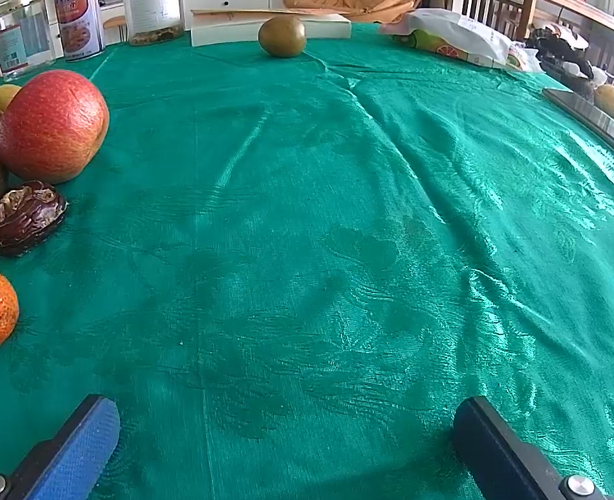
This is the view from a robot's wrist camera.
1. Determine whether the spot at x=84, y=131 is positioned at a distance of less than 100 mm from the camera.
nope
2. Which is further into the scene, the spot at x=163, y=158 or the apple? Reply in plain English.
I'd go with the spot at x=163, y=158.
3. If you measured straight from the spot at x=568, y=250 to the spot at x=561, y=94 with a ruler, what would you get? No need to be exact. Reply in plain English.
That's roughly 327 mm.
